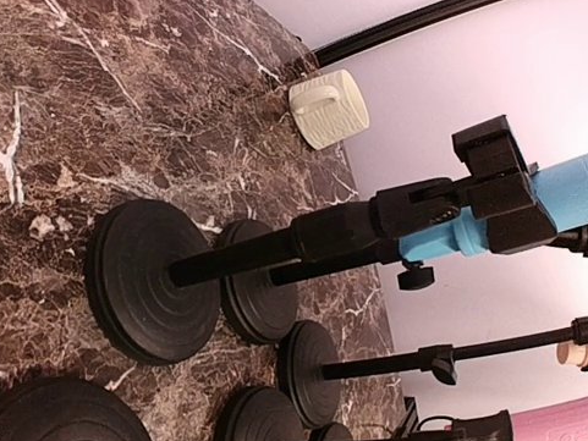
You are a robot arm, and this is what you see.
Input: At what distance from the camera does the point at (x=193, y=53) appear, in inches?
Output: 15.3
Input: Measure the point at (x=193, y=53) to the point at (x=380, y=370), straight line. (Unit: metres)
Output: 0.355
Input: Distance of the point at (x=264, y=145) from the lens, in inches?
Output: 18.4
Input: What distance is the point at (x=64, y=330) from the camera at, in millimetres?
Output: 191
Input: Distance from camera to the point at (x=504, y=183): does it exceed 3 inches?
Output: Yes.
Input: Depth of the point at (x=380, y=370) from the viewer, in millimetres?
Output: 366
